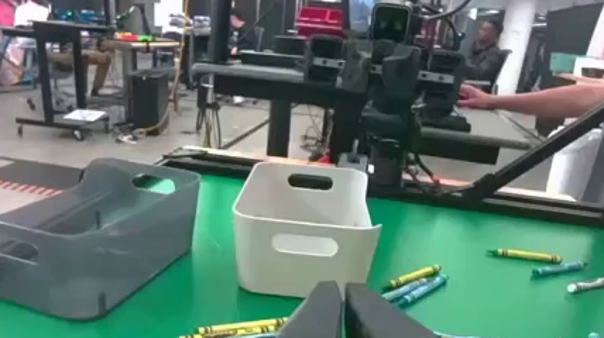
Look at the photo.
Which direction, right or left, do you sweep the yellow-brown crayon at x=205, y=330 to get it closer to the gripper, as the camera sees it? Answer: right
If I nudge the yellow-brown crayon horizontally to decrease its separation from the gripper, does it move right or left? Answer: right
